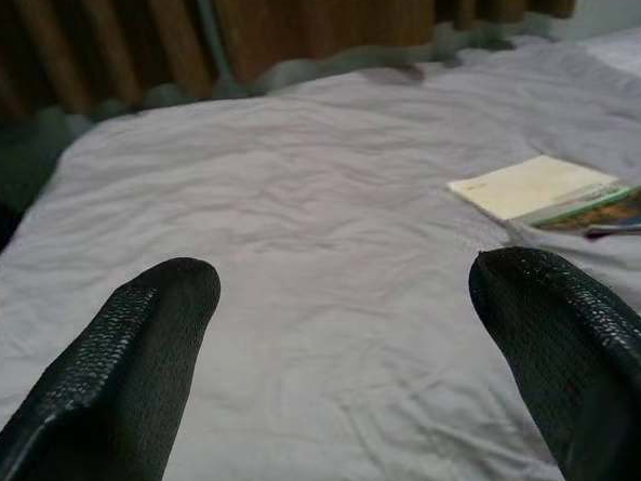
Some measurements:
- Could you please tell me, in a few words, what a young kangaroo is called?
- A joey
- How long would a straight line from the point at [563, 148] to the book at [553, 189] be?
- Somewhere around 15.0 cm.
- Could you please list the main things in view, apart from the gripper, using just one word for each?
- sheet, curtain, books
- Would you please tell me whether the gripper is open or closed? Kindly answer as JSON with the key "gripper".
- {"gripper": "open"}
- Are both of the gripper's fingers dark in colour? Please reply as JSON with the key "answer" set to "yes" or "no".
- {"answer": "yes"}
